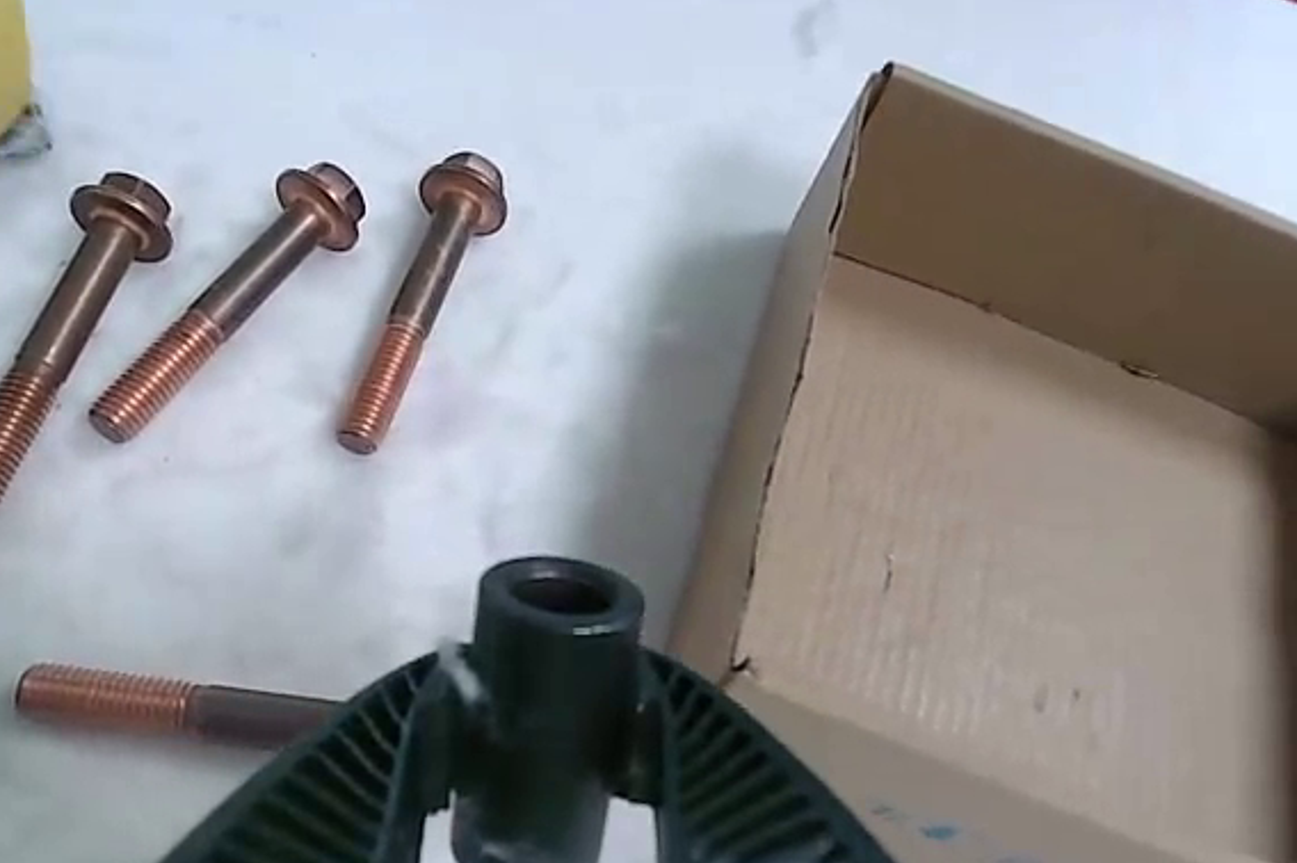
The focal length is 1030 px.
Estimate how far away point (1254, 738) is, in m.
0.228
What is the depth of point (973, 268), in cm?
25.6
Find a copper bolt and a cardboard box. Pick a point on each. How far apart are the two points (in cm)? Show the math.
Copper bolt: pixel (323, 199), depth ≈ 22.7 cm
Cardboard box: pixel (996, 576), depth ≈ 23.3 cm
Offset across the image ≈ 17.2 cm
Depth offset = 23.3 - 22.7 = 0.6 cm
Straight-line distance = √(offset across the image² + depth offset²) = √(17.2² + 0.6²) = 17.2 cm
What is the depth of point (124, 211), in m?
0.216
